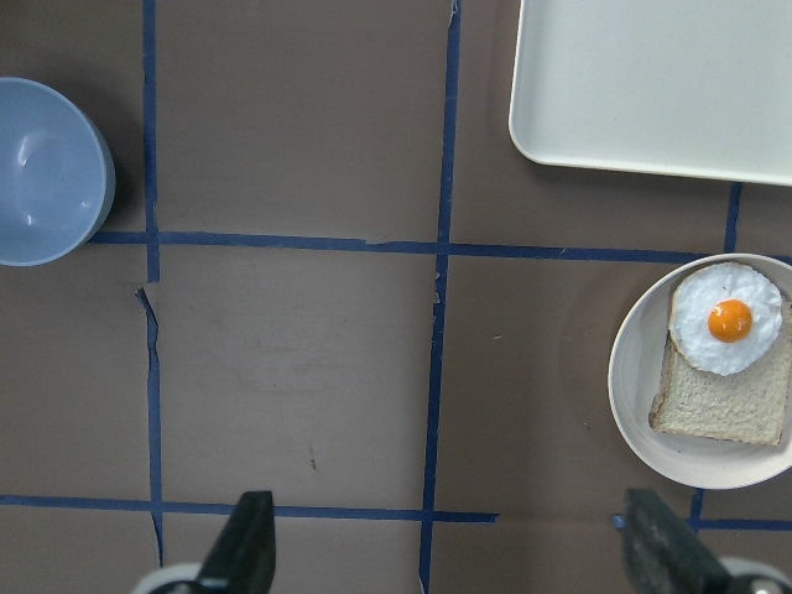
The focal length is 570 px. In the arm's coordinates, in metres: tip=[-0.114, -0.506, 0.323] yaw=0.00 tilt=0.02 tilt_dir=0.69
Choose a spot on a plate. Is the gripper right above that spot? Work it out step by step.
Plate: at (702, 463)
Spot straight below the gripper: (409, 328)
Offset right in the image ≈ 0.252 m
Offset up in the image ≈ -0.123 m
Image right, in the arm's axes = (cos(yaw), sin(yaw)) = (cos(0.00), sin(0.00)) = (1.000, 0.000)
Image up, in the arm's axes = (-sin(yaw), cos(yaw)) = (0.000, 1.000)
Move = offset right × image right + offset up × image up = 0.252 × (1.000, 0.000) + (-0.123) × (0.000, 1.000) = (0.252, -0.123) m
Target = tip + move = (-0.114, -0.506) + (0.252, -0.123) = (0.138, -0.629) m
Distance to move = √(0.252² + (-0.123)²) = 0.280 m
Lined up (within 0.02 m)? 0.280 ≥ 0.02, so no
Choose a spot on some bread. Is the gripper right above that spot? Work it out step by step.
Bread: at (740, 407)
Spot straight below the gripper: (409, 328)
Offset right in the image ≈ 0.278 m
Offset up in the image ≈ -0.071 m
Image right, in the arm's axes = (cos(yaw), sin(yaw)) = (cos(0.00), sin(0.00)) = (1.000, 0.000)
Image up, in the arm's axes = (-sin(yaw), cos(yaw)) = (0.000, 1.000)
Move = offset right × image right + offset up × image up = 0.278 × (1.000, 0.000) + (-0.071) × (0.000, 1.000) = (0.278, -0.071) m
Target = tip + move = (-0.114, -0.506) + (0.278, -0.071) = (0.164, -0.577) m
Distance to move = √(0.278² + (-0.071)²) = 0.287 m
Lined up (within 0.02 m)? 0.287 ≥ 0.02, so no
